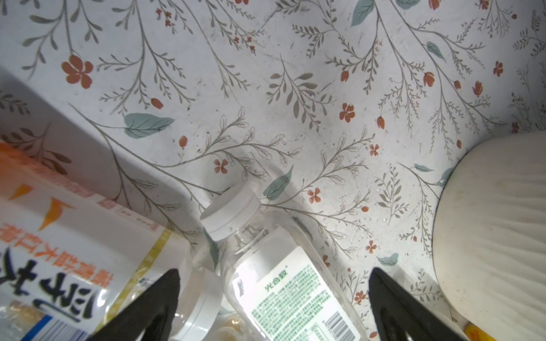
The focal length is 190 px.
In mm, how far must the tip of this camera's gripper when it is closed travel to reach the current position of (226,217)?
45

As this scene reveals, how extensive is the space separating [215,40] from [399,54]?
6.98 inches

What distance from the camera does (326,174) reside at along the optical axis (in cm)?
17.9

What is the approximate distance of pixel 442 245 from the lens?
0.673 feet

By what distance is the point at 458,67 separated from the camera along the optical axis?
21.2cm

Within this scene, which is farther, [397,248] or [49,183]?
[397,248]

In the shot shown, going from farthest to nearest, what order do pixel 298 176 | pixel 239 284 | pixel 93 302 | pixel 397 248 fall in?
pixel 397 248 → pixel 298 176 → pixel 239 284 → pixel 93 302

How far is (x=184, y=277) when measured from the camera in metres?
0.123

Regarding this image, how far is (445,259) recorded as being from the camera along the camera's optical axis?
20.4 cm

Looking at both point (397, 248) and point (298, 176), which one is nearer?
point (298, 176)

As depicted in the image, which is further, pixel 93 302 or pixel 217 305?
pixel 217 305

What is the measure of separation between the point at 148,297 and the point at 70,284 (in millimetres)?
51

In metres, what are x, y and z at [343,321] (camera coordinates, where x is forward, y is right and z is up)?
(0.148, 0.055, -0.109)

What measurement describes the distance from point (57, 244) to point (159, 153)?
0.071m

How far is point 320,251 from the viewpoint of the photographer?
18.3 centimetres

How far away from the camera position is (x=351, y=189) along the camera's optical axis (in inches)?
7.37

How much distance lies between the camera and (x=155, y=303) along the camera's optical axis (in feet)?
0.252

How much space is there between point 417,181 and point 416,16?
15.8 centimetres

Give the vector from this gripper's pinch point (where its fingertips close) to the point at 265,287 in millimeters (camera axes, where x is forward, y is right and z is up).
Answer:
(38, -5, -24)

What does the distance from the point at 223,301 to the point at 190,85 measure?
167mm

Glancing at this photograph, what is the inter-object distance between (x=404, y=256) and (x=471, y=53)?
0.741 ft

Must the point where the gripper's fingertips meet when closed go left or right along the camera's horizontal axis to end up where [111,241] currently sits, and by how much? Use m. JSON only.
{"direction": "left", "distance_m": 0.084}

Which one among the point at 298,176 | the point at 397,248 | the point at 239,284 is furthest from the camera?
the point at 397,248

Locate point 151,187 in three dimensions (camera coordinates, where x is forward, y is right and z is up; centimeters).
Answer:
(14.4, -9.2, -1.2)

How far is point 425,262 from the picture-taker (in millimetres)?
217

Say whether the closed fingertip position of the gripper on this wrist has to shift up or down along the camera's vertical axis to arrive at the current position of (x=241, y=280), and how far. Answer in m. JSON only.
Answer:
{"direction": "down", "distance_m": 0.019}

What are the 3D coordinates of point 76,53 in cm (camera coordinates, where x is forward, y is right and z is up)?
(12.7, -13.1, 7.3)
